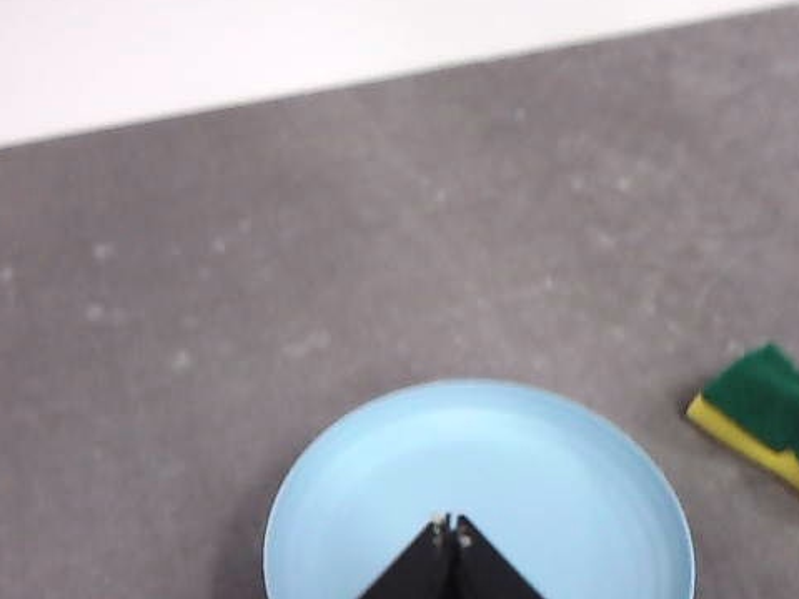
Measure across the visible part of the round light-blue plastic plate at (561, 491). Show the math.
True span ≈ 20.1 cm
Edges: (274, 504), (690, 539)
Span in pixels = √((690 − 274)² + (539 − 504)²) = 417 px
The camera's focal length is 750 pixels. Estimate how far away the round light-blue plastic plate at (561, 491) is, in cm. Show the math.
Depth = focal length × true span / span in pixels = 750 × 20.1 / 417 = 36.2 cm
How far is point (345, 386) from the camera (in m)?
0.456
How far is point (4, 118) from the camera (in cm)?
62.9
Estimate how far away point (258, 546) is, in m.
0.376
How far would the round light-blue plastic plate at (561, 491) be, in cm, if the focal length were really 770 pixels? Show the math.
Depth = focal length × true span / span in pixels = 770 × 20.1 / 417 = 37.1 cm
